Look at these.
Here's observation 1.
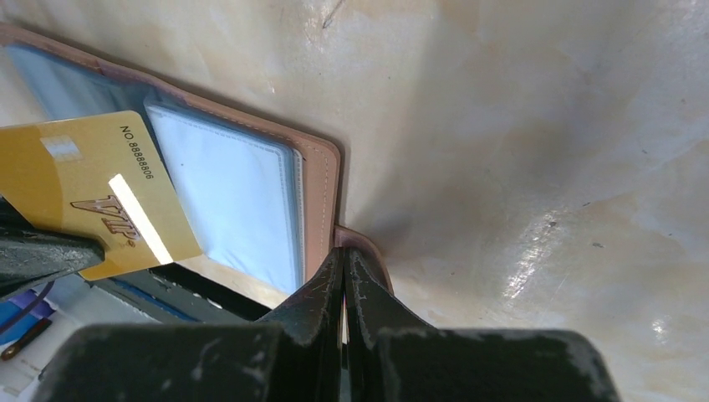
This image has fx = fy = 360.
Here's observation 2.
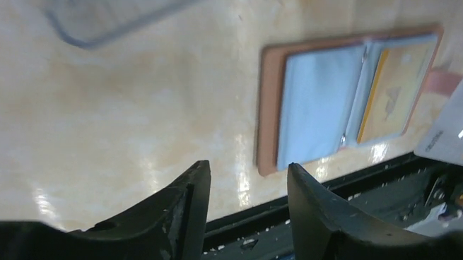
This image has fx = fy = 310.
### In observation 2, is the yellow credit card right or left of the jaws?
Right.

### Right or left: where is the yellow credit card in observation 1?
Left.

